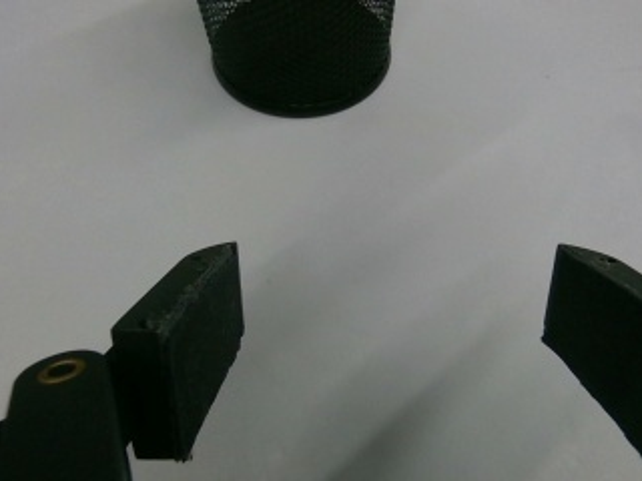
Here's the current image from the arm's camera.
Tell me: pixel <171, 247> or pixel <438, 83>, which is nearer the camera? Tell me briefly.
Pixel <171, 247> is the nearer one.
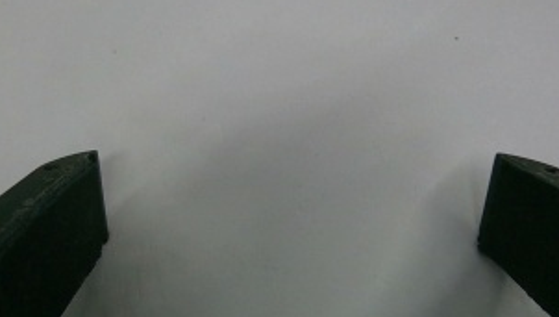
Tell me: pixel <387, 19> or pixel <191, 219>, which is nearer the camera? Tell me briefly.
Pixel <191, 219> is the nearer one.
